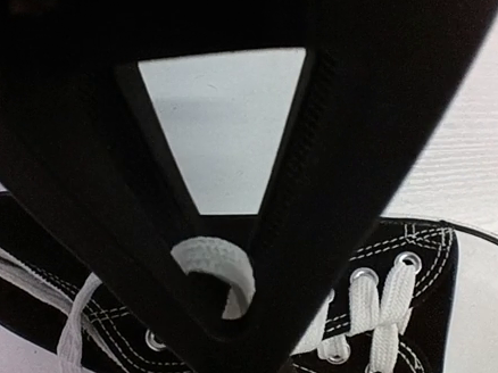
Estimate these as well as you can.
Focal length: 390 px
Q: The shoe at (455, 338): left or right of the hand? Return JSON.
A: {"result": "right"}
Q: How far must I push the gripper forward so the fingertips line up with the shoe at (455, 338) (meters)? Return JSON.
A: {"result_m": 0.005}
